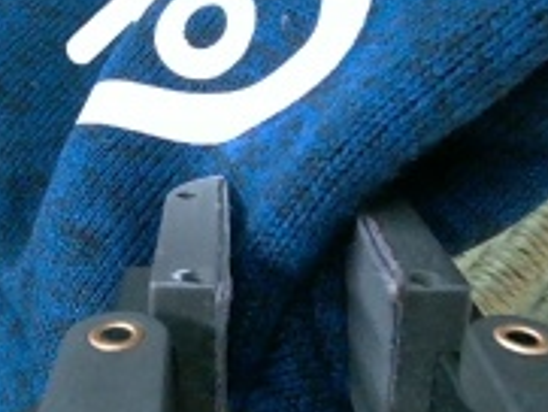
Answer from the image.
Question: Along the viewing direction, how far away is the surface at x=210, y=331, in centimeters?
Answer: 7.1 centimeters

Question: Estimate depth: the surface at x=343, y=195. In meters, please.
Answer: 0.086 meters

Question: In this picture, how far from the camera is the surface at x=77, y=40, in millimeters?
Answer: 173 millimeters

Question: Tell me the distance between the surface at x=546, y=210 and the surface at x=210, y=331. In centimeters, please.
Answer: 15.0 centimeters

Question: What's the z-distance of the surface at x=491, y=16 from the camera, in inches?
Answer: 3.2 inches

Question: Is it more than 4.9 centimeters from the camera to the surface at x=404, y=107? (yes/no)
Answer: yes

